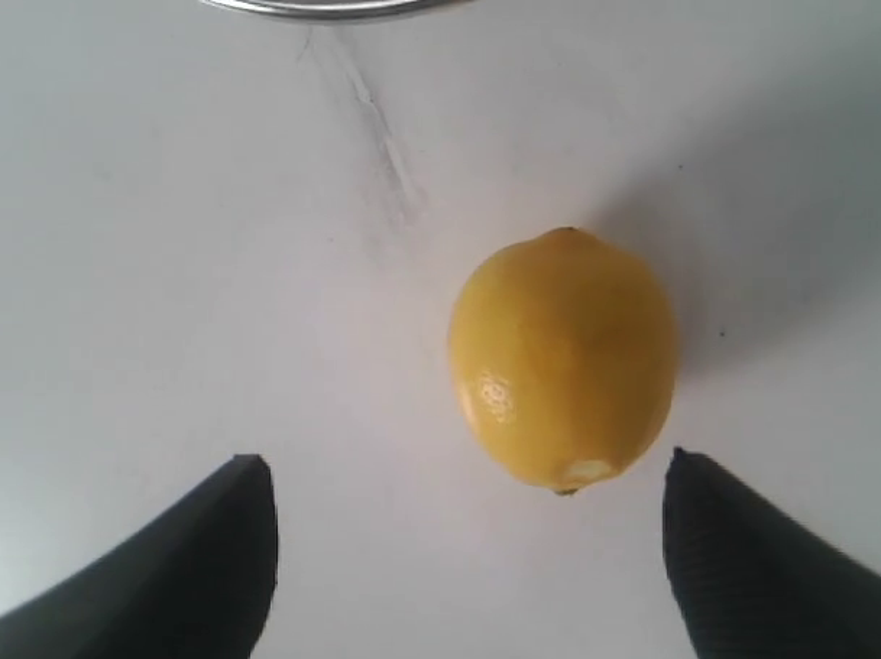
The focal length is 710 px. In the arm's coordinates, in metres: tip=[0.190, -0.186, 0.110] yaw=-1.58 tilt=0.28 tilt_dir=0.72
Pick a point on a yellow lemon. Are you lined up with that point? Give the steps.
Yellow lemon: pixel (563, 359)
Going straight down, the gripper lands at: (504, 423)
Error right in the image ≈ 0.014 m
Error up in the image ≈ 0.016 m
Image right, in the arm's axes = (cos(yaw), sin(yaw)) = (cos(-1.58), sin(-1.58)) = (-0.009, -1.000)
Image up, in the arm's axes = (-sin(yaw), cos(yaw)) = (1.000, -0.009)
Move = error right × image right + error up × image up = 0.014 × (-0.009, -1.000) + 0.016 × (1.000, -0.009) = (0.016, -0.014) m
Target = tip + move = (0.190, -0.186) + (0.016, -0.014) = (0.206, -0.200) m
Length of the move = √(0.016² + (-0.014)²) = 0.021 m
Lined up (within 0.02 m)? 0.021 ≥ 0.02, so no
